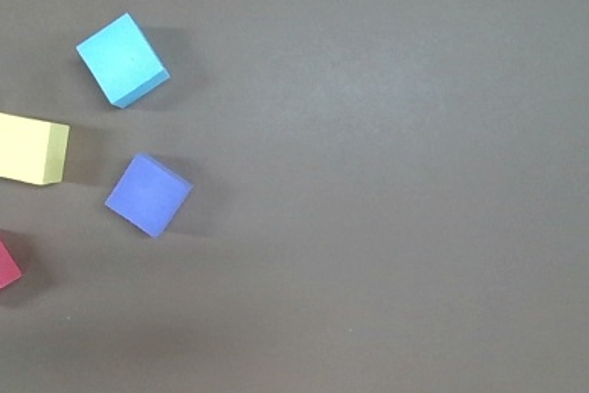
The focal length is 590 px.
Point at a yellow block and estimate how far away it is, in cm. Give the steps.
Position in the image: (25, 150)
Edge pixels: (18, 181), (29, 119)
Size in pixels = sqrt((29 - 18)**2 + (181 - 119)**2) = 63 px
Real size ~ 5.9 cm
Distance = focal length * real size / size in pixels = 590 * 5.9 / 63 = 55.3 cm
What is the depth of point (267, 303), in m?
0.650
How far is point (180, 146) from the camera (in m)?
0.621
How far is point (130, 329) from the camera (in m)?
0.657
